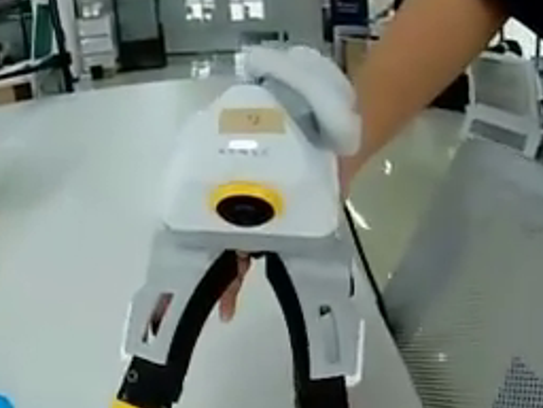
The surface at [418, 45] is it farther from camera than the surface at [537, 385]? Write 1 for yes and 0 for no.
1
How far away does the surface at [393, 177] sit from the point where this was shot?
About 314.6 centimeters from the camera.
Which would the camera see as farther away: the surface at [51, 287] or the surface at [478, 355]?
The surface at [51, 287] is further away.
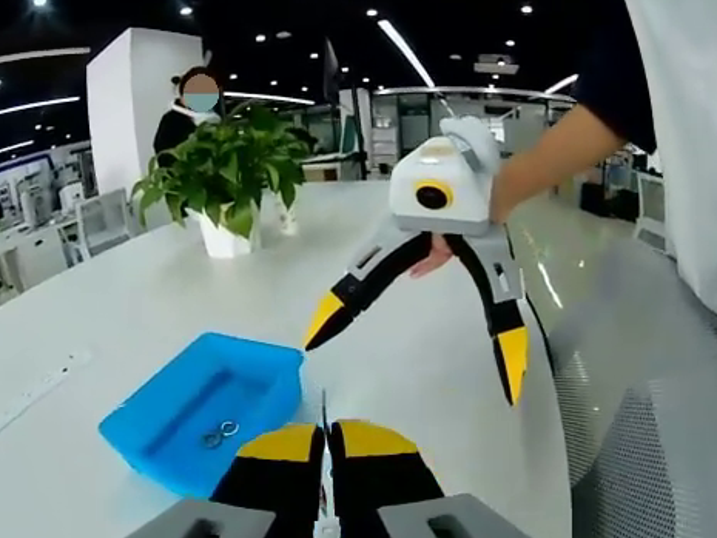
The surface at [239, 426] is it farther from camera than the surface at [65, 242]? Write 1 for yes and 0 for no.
0
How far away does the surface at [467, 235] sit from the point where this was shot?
About 23.9 centimeters from the camera.
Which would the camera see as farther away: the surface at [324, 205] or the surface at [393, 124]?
The surface at [393, 124] is further away.
